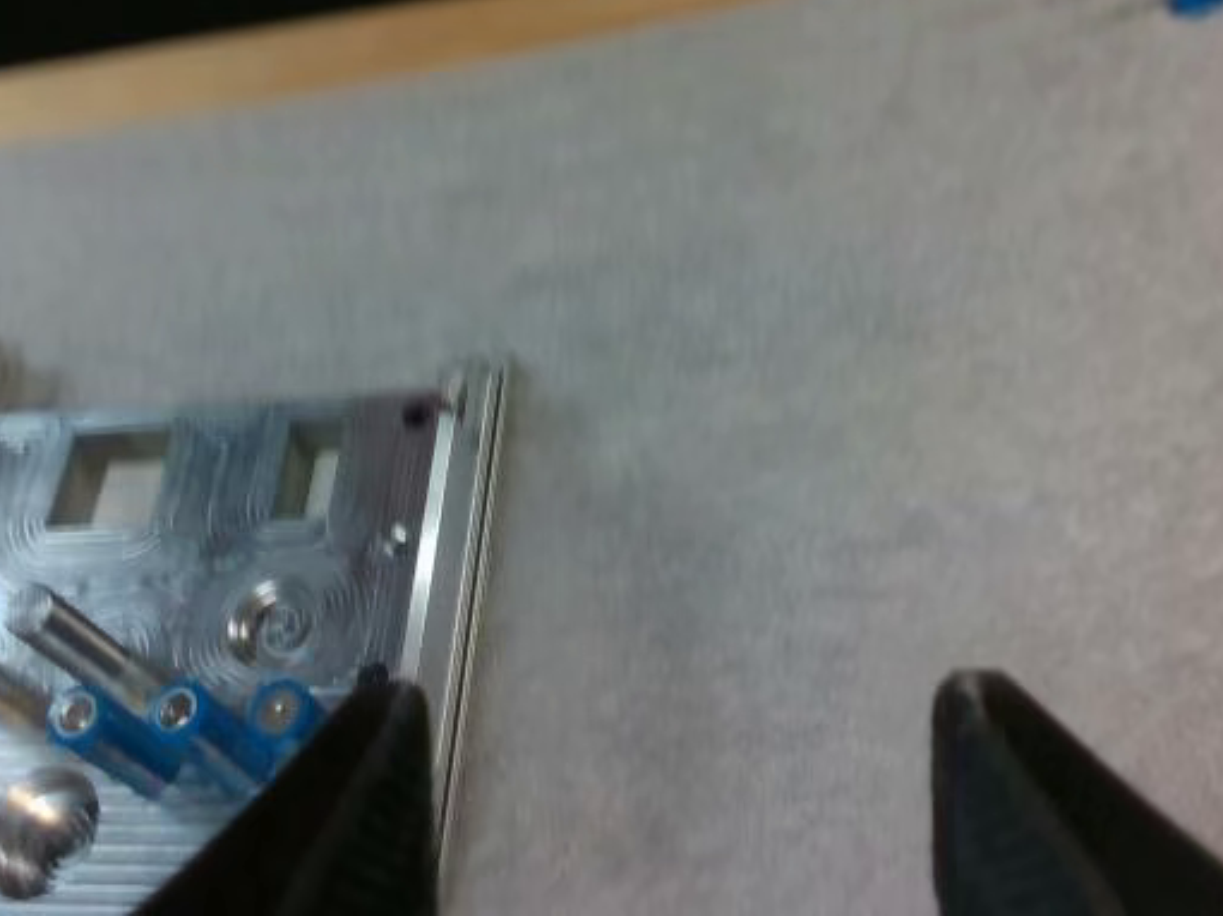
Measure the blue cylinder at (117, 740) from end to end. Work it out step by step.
Actual size ≈ 4.4 cm
Edge pixels: (53, 702), (175, 774)
Size in pixels = sqrt((175 - 53)^2 + (774 - 702)^2) = 142 px
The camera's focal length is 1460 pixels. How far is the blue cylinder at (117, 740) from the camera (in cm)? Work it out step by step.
Depth = focal length * actual size / size in pixels = 1460 * 4.4 / 142 = 45.2 cm
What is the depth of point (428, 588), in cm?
47.2
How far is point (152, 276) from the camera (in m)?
0.65
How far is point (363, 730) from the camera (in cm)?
9.6
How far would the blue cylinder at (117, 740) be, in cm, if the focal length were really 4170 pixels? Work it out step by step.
Depth = focal length * actual size / size in pixels = 4170 * 4.4 / 142 = 129.2 cm
